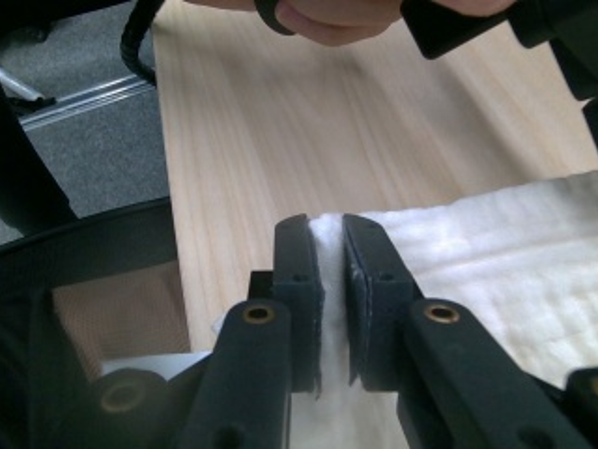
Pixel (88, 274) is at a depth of 0.33 meters.
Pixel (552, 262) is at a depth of 0.11 meters.
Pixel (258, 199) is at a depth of 0.16 meters.
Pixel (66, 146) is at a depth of 1.11 meters.
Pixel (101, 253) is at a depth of 0.34 meters.
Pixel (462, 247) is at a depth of 0.12 meters.
